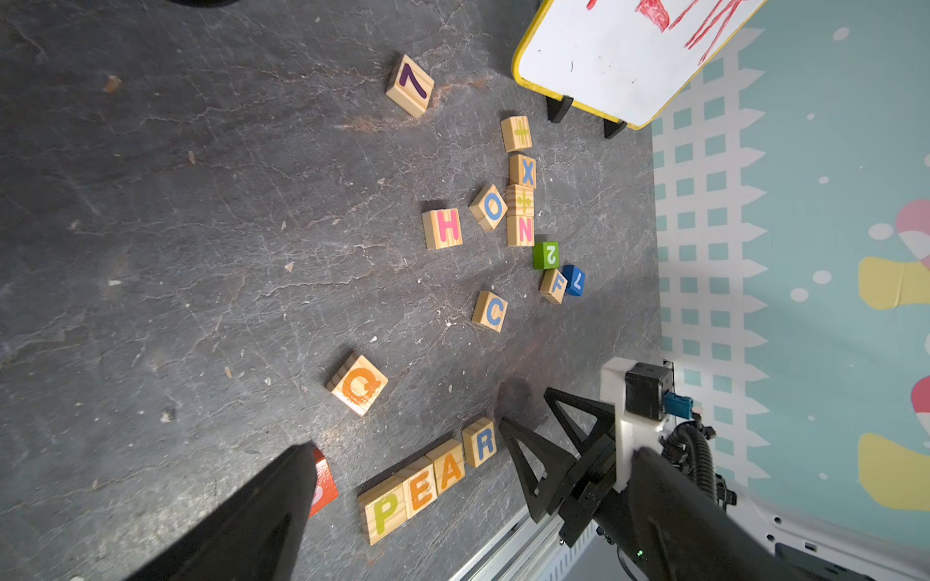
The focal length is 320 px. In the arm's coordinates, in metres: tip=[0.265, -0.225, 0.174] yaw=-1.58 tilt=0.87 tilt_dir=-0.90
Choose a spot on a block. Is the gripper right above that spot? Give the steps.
Block: pixel (411, 83)
Going straight down, the gripper lands at: (304, 371)
Gap right in the image ~ 0.070 m
Gap up in the image ~ 0.201 m
Image right, in the arm's axes = (cos(yaw), sin(yaw)) = (cos(-1.58), sin(-1.58)) = (-0.009, -1.000)
Image up, in the arm's axes = (-sin(yaw), cos(yaw)) = (1.000, -0.009)
Move = gap right * image right + gap up * image up = 0.070 * (-0.009, -1.000) + 0.201 * (1.000, -0.009) = (0.200, -0.072) m
New position = tip + move = (0.265, -0.225) + (0.200, -0.072) = (0.465, -0.297) m
Length of the move = sqrt(0.200**2 + (-0.072)**2) = 0.213 m
Lined up (within 0.02 m)? 0.213 >= 0.02, so no
